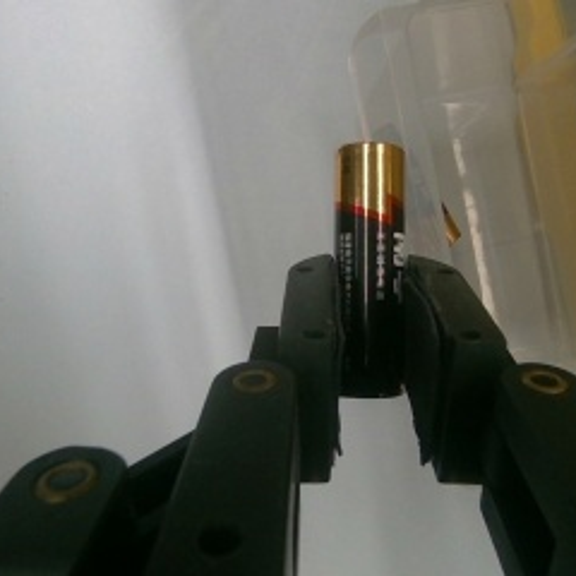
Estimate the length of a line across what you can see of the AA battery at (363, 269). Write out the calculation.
Physical span ≈ 1.1 cm
Edge pixels: (339, 269), (402, 269)
Apparent span = 402 − 339 = 63 px
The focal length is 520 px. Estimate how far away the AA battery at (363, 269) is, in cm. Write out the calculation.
Depth = focal length × physical span ÷ apparent span = 520 × 1.1 ÷ 63 = 9.1 cm
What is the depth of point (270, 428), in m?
0.061
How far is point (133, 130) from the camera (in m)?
0.211
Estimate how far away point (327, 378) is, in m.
0.073
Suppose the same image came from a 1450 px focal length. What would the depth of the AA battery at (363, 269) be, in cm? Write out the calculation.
Depth = focal length × physical span ÷ apparent span = 1450 × 1.1 ÷ 63 = 25.3 cm
